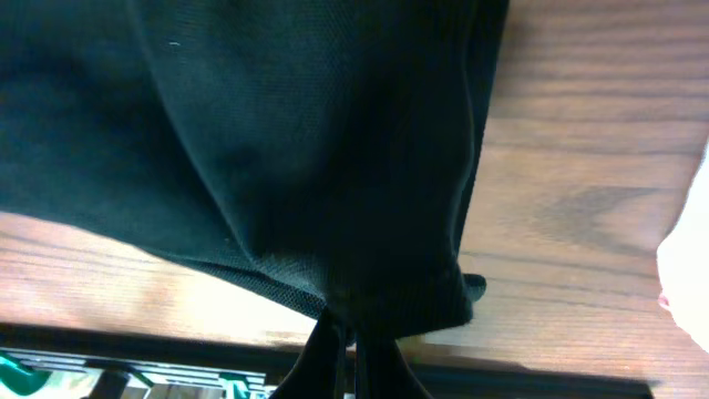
1. Estimate depth: the spot at pixel (355, 195). Give it in centimetres. Number only.
13.0
2. How far away from the viewer does the spot at pixel (686, 308) sit, in centimetres? Number only.
17.9
3. What's the distance to the spot at pixel (230, 226) from the camera position, in centimetres? Number only.
16.1
4. i need the depth for the spot at pixel (402, 36)
Give it in centimetres. Number only.
10.6
5. What depth would a depth sensor at the camera report for the spot at pixel (37, 54), in centimetres? Number only.
12.5
